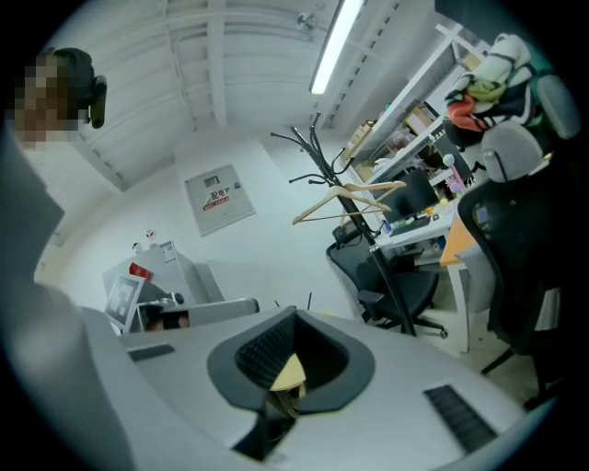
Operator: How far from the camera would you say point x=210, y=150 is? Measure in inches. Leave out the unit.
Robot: 46.5
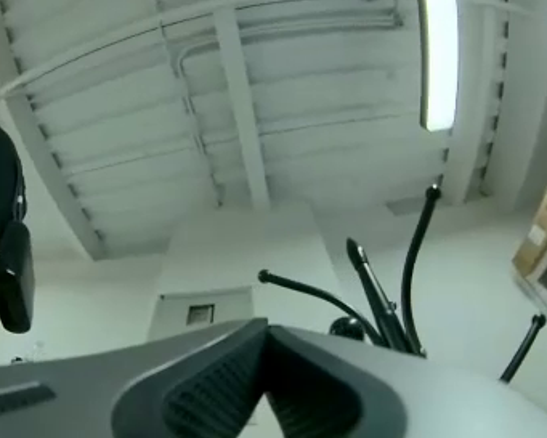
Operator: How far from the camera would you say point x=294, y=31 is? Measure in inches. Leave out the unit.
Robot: 43.3
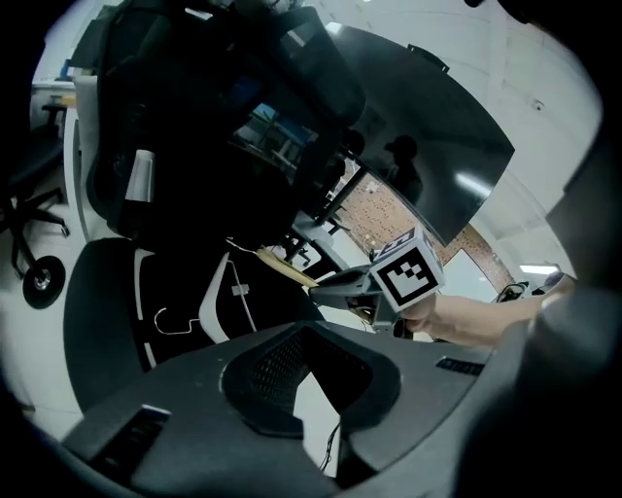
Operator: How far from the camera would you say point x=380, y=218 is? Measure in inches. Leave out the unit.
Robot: 144.1
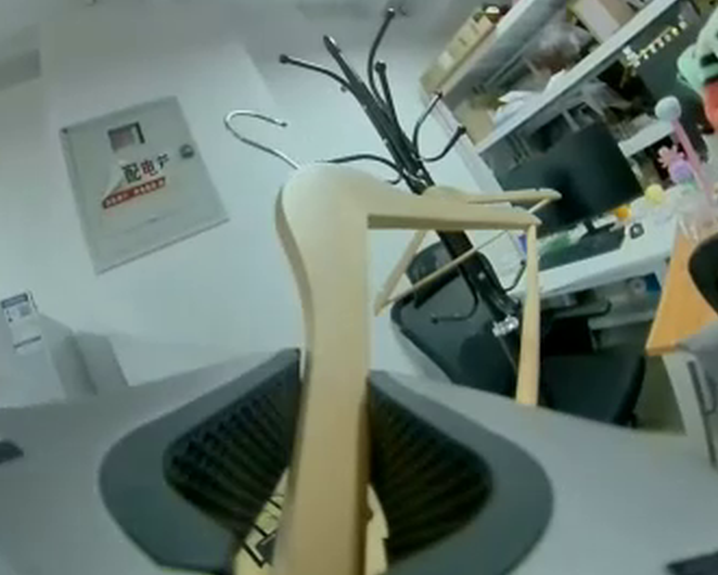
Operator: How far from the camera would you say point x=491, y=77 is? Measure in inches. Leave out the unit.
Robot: 77.3
